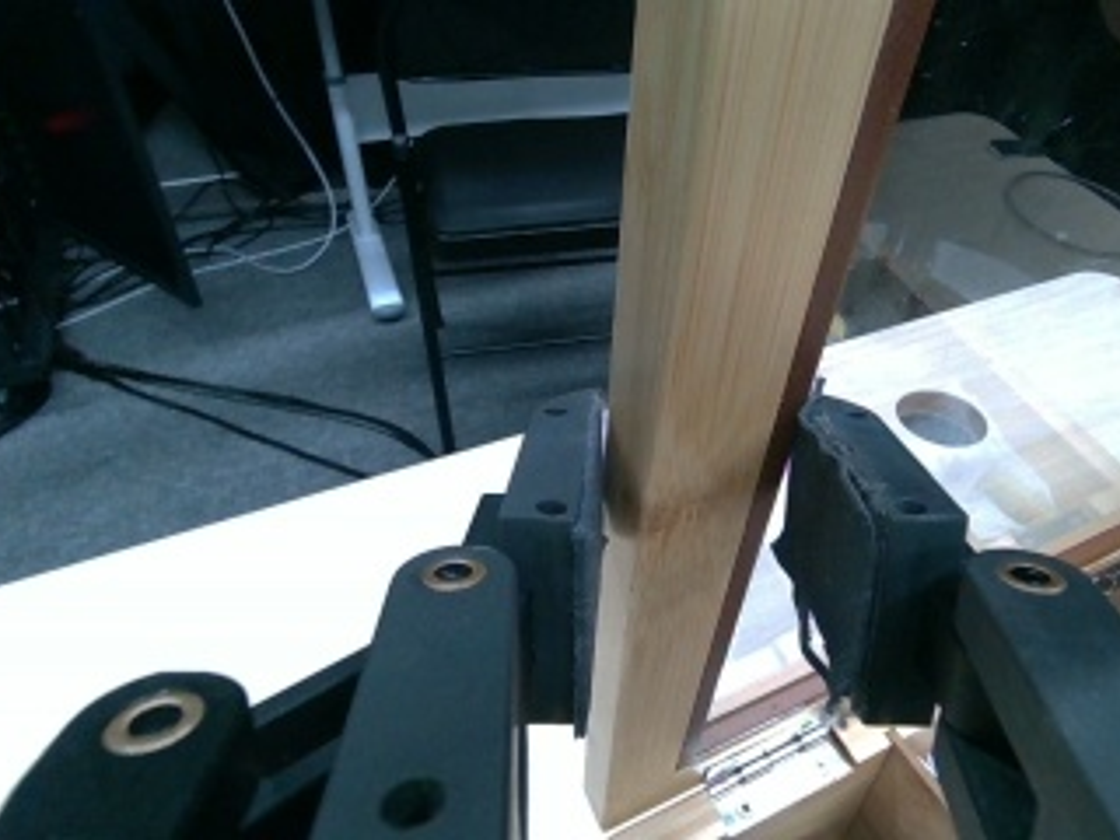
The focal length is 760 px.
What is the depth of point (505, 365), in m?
1.512
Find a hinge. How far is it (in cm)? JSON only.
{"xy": [782, 768], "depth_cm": 19.5}
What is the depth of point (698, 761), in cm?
18.7
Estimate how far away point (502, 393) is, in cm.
144.3
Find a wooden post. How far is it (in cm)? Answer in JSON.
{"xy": [768, 92], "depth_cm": 6.9}
